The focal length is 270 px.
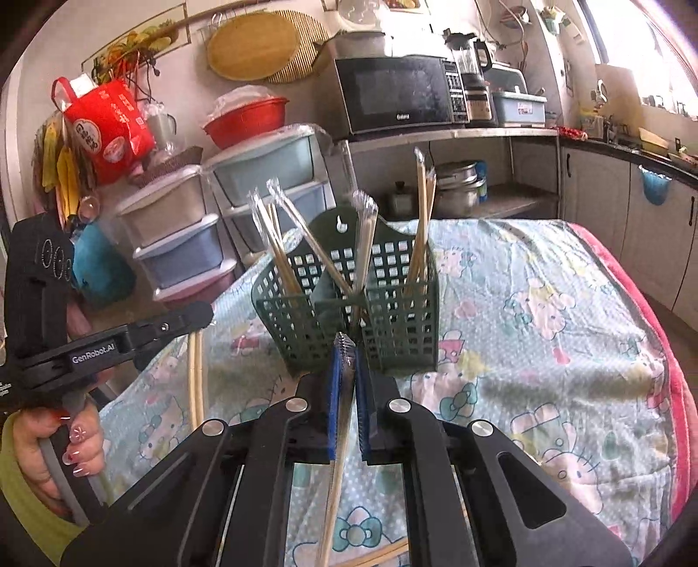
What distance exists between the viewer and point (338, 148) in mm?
708

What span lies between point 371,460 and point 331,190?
32.31 inches

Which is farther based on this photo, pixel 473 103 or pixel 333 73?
pixel 473 103

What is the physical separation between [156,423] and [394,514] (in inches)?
12.10

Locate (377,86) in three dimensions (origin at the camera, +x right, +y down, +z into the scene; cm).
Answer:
(9.3, -60.7, 64.0)

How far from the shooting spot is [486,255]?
1.386ft

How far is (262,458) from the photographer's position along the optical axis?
5.5cm

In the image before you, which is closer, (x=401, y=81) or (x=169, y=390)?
(x=169, y=390)

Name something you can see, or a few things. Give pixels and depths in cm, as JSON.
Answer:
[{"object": "green basket", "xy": [349, 314], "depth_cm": 25.1}, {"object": "cartoon-print cloth", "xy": [545, 331], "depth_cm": 25.1}]

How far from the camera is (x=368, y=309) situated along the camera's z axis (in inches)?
9.16

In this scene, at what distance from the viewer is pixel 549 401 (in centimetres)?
17.9

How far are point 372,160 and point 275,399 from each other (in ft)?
3.541

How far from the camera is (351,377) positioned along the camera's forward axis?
4.36 inches

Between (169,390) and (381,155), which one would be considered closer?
(169,390)

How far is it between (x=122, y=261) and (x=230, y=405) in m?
1.097

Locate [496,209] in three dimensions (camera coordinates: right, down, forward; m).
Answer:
(0.641, -0.334, 0.986)

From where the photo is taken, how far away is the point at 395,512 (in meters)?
0.145

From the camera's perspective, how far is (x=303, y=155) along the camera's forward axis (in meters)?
0.719
